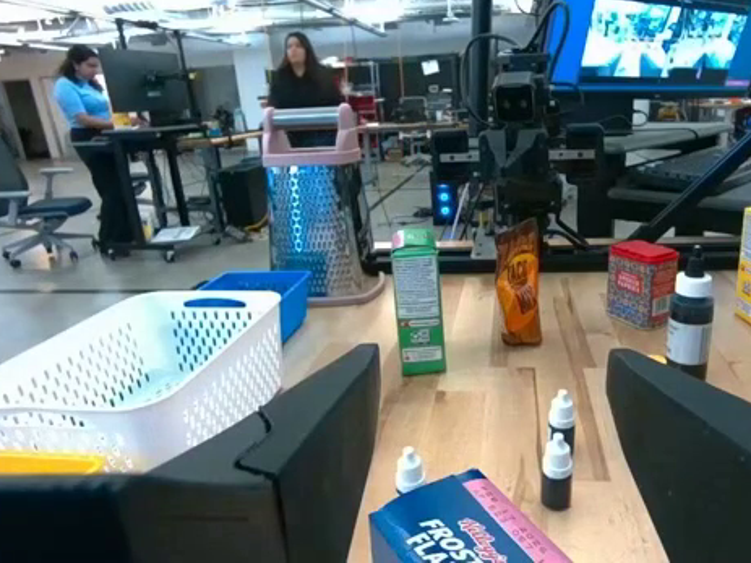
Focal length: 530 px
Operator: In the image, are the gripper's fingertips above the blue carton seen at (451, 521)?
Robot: Yes.
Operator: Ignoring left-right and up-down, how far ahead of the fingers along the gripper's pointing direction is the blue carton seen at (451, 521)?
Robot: 2.9 cm.
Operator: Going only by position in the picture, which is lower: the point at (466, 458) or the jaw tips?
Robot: The point at (466, 458).
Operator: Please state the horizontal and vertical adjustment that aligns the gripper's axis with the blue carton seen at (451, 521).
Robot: 0.9 cm left / 7.0 cm down.
